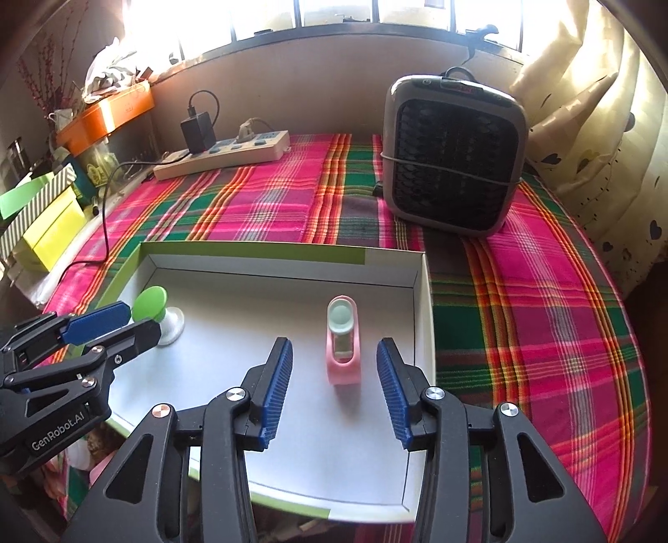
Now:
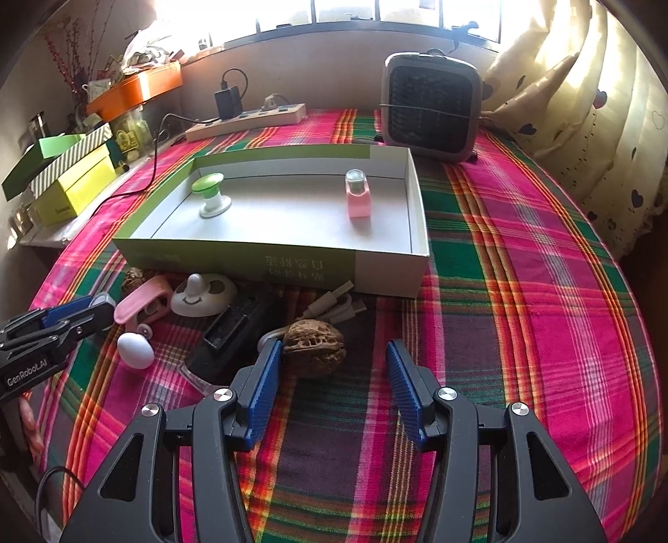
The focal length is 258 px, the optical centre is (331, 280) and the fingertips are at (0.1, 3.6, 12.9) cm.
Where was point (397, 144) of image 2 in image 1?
[403, 217]
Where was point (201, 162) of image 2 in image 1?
[149, 248]
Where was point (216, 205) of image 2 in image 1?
[168, 329]
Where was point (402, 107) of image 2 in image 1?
[414, 165]
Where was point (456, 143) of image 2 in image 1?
[486, 218]
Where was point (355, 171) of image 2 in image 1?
[342, 302]
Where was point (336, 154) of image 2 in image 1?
[315, 254]
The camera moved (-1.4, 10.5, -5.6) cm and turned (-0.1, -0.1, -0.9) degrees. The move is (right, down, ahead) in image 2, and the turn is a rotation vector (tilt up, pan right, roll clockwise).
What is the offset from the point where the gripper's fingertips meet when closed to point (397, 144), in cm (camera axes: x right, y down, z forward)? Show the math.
Match in image 1: (403, 217)
Lens distortion: too large to triangulate
Estimated depth: about 27.0 cm
Right of the camera: about 7.9 cm
Down from the camera: about -16.2 cm
From the fingertips = (right, down, depth) - fingertips = (7.9, -16.2, 27.0) - (0.1, 3.6, 12.9) = (7.8, -19.8, 14.1) cm
Between the fingers? no
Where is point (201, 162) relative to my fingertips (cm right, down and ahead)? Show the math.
Match in image 1: (149, 248)
Lens distortion: too large to triangulate
Estimated depth: about 25.0 cm
Right of the camera: about -15.3 cm
Down from the camera: about -13.8 cm
From the fingertips = (right, down, depth) - fingertips = (-15.3, -13.8, 25.0) - (0.1, 3.6, 12.9) = (-15.4, -17.4, 12.1) cm
Between the fingers? no
